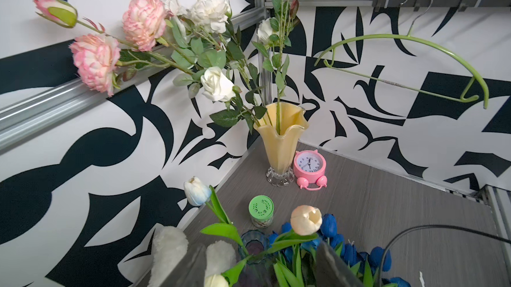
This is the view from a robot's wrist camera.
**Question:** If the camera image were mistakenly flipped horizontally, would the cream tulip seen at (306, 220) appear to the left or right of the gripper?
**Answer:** left

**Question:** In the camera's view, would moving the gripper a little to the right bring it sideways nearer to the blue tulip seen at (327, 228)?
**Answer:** yes

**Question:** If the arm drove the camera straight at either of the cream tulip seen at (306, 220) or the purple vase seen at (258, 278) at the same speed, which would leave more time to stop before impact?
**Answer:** the purple vase

